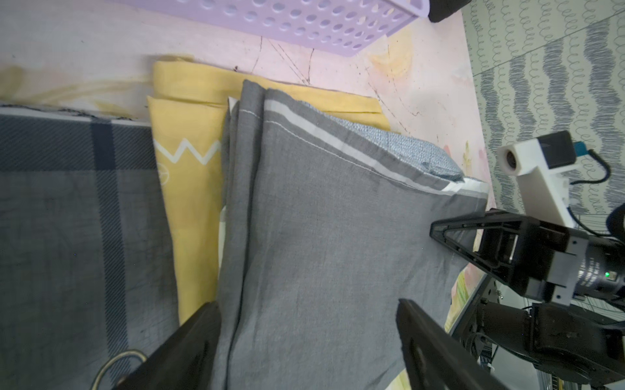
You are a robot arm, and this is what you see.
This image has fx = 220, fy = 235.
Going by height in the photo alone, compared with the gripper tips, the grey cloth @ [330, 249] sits higher.
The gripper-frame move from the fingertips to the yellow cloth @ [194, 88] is 0.069 meters left, 0.080 meters up and 0.081 meters forward.
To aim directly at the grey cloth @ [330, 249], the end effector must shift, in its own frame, down.
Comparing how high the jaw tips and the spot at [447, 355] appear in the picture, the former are higher.
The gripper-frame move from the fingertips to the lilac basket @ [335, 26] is 0.022 meters right, 0.120 meters up and 0.162 meters forward.
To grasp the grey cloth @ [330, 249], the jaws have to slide right.
